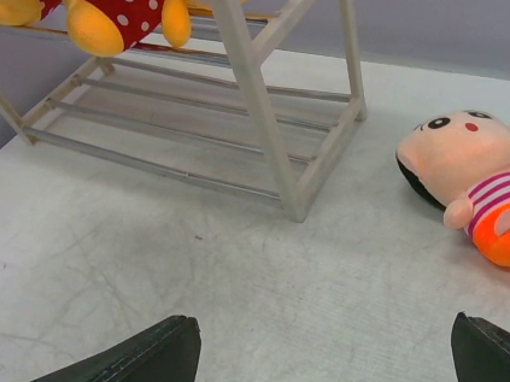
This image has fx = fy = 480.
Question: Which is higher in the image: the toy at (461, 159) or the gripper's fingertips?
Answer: The toy at (461, 159)

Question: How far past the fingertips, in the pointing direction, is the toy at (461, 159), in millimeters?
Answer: 259 mm

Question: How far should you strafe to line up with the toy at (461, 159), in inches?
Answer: Right by 4.9 in

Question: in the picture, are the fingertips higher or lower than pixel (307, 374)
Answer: Higher

